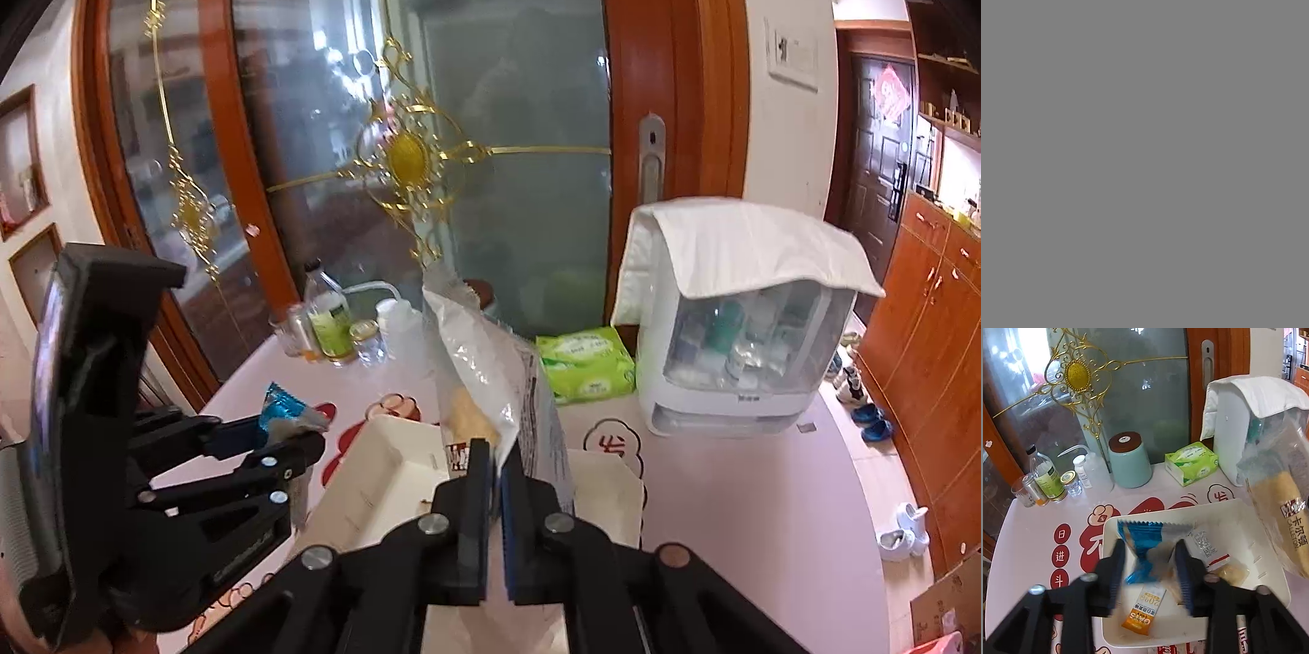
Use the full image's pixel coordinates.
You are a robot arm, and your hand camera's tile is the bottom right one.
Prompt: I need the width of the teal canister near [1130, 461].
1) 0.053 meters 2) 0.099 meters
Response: 2

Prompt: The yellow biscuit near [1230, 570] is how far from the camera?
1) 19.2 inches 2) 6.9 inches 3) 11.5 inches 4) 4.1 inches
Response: 3

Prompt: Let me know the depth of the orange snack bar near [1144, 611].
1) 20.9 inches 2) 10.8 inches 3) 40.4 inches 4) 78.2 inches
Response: 2

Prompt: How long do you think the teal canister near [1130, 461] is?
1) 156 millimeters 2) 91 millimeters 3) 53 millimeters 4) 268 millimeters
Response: 1

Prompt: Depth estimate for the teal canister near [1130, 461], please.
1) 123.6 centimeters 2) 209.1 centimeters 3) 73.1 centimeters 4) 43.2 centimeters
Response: 4

